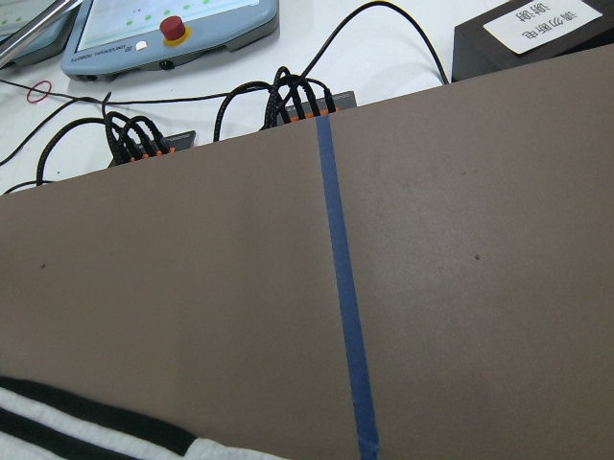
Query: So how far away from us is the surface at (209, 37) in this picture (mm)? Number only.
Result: 531
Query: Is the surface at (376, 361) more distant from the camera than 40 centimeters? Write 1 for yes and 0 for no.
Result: 0
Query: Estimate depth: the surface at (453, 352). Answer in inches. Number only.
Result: 9.1
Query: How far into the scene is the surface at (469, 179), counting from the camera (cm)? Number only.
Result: 27.8
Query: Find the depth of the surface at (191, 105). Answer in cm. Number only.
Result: 52.8
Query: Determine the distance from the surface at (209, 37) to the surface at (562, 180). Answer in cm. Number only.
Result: 42.9
